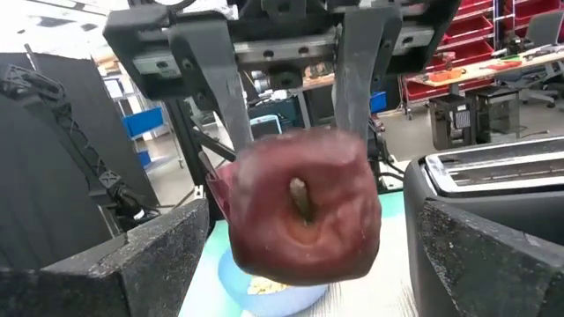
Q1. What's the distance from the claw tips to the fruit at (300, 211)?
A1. Straight-line range from the fingertips to the fruit at (300, 211): 0.7 in.

